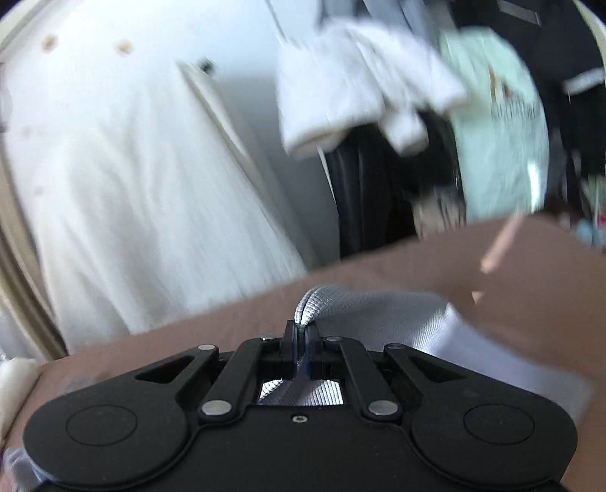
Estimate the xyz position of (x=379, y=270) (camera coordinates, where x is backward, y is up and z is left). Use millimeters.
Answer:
(-373, -3, -109)

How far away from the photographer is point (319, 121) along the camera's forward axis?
0.553 meters

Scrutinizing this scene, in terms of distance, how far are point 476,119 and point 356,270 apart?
654mm

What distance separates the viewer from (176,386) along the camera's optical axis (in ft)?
0.205

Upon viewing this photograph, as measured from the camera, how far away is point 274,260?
671mm

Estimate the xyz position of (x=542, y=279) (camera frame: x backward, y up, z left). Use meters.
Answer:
(-0.233, -0.013, -0.270)

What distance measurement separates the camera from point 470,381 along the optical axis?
6.1 cm

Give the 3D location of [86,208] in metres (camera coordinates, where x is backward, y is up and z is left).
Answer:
(-0.575, 0.152, 0.532)

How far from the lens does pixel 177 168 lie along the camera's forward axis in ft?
1.982

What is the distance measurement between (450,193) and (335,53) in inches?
19.80

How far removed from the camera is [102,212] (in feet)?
1.928

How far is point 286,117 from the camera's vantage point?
572 millimetres

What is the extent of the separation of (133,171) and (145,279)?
0.269 m

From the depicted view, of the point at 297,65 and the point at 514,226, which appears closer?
the point at 514,226

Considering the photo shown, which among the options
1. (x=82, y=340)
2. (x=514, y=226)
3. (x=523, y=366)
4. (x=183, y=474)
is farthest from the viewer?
(x=82, y=340)

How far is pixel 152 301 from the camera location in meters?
0.650

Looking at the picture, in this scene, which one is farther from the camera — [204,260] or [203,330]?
[204,260]

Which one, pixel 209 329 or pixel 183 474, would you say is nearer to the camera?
pixel 183 474

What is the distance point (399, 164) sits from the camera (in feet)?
2.478

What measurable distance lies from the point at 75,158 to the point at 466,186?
3.512ft

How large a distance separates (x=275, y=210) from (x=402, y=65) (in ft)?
1.596

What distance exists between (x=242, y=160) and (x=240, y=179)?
0.050 metres

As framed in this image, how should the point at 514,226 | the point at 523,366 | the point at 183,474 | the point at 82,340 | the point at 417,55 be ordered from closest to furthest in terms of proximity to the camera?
1. the point at 183,474
2. the point at 523,366
3. the point at 514,226
4. the point at 417,55
5. the point at 82,340
